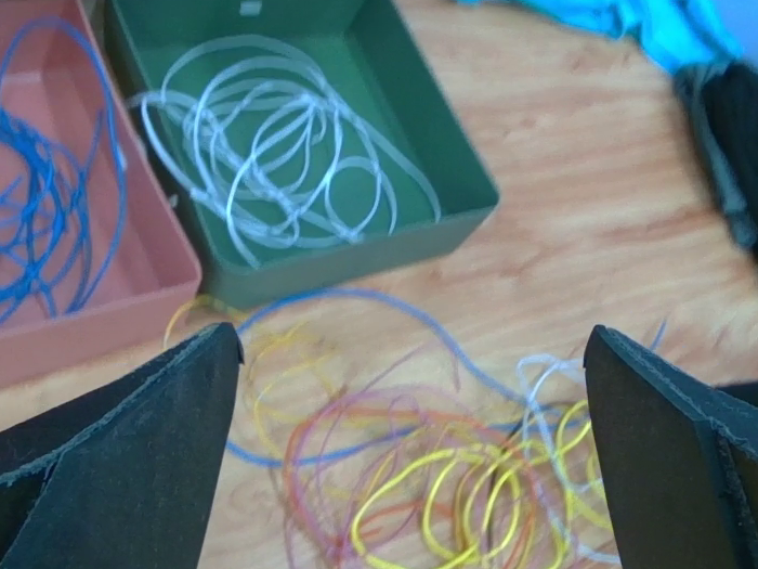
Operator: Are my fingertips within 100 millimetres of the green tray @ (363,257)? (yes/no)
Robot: no
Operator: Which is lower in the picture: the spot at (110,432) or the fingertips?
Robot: the spot at (110,432)
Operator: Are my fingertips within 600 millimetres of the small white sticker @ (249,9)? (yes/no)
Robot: yes
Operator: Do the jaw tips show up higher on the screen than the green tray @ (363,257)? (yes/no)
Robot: no
